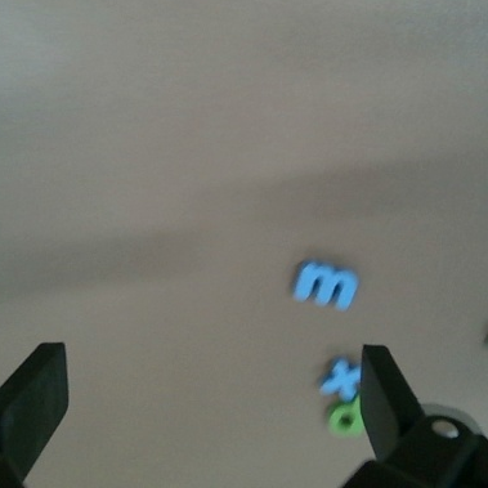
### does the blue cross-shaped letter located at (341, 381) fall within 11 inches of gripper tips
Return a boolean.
true

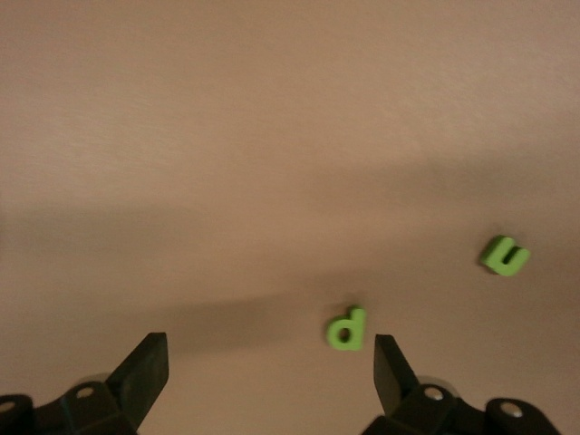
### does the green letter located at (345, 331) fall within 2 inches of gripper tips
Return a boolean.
false

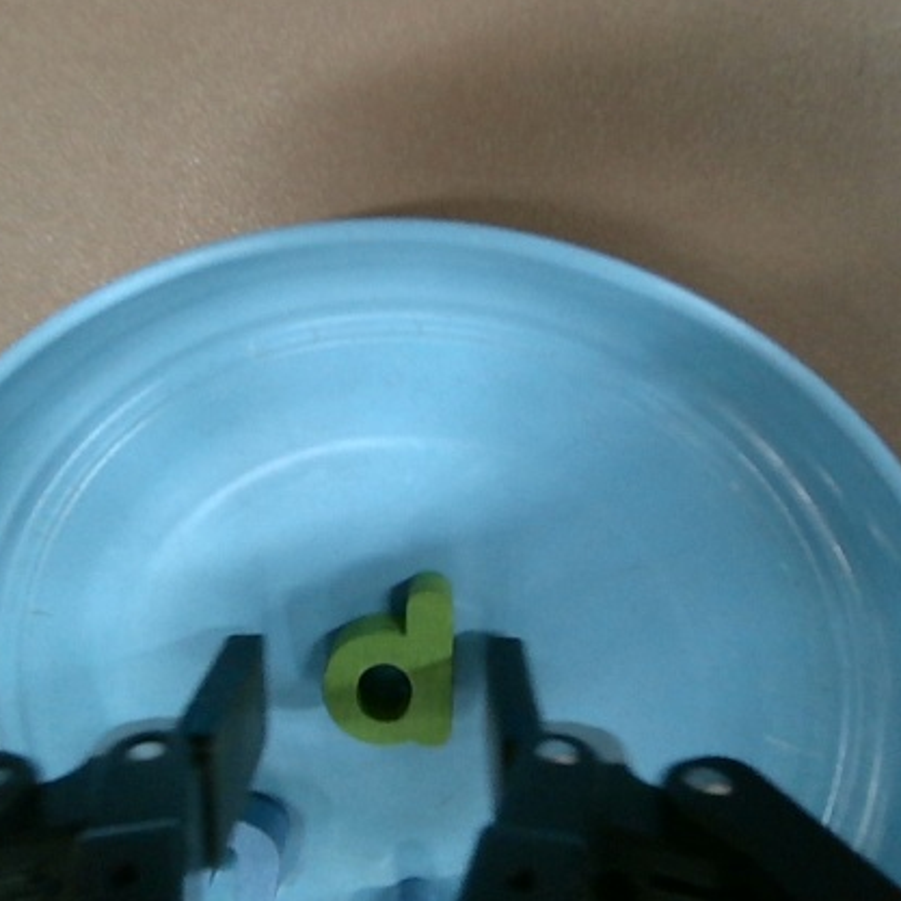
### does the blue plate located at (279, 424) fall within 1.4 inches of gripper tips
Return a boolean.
false

